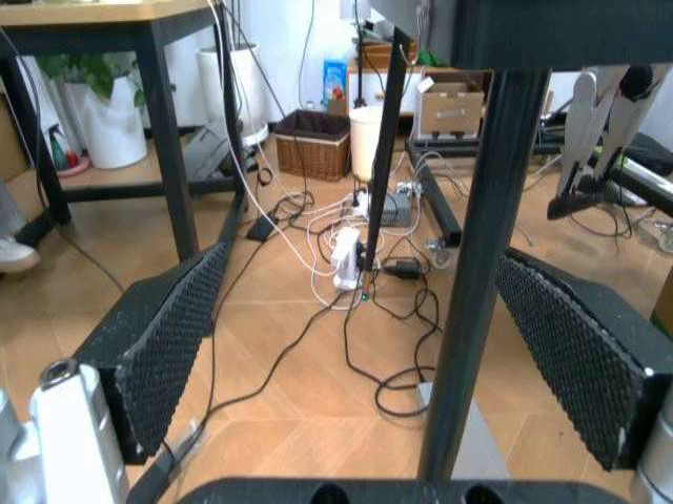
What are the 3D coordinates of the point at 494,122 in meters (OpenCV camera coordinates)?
(0.141, -0.088, 0.297)

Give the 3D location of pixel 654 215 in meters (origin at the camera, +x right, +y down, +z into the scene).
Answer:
(1.464, -0.137, 1.545)

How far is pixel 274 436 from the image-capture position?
2.828ft

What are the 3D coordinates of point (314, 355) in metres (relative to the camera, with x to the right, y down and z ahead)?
(-0.057, 0.230, 1.045)

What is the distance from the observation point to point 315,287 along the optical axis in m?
1.276

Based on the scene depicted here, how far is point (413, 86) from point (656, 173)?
1350 millimetres

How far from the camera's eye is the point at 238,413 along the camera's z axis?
2.978ft

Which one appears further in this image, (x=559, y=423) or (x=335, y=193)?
(x=335, y=193)

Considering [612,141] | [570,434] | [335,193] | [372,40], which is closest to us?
[570,434]

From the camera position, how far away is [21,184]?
2029mm

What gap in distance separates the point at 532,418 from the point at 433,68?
1747 millimetres

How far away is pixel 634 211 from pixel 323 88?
1.882 metres

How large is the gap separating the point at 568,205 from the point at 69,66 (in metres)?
2.497

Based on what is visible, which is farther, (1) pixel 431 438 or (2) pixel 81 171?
(2) pixel 81 171

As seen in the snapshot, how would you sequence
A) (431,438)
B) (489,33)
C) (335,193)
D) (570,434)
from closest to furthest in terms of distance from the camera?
(489,33), (431,438), (570,434), (335,193)

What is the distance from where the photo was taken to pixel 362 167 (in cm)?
189.5

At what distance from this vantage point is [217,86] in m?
2.062

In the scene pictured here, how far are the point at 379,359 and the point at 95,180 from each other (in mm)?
1953

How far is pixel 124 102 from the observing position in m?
2.064

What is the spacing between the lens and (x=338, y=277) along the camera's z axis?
1281 mm

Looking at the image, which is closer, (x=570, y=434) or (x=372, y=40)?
(x=570, y=434)

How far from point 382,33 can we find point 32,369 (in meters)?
2.061

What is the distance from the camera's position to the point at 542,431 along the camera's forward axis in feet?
2.779
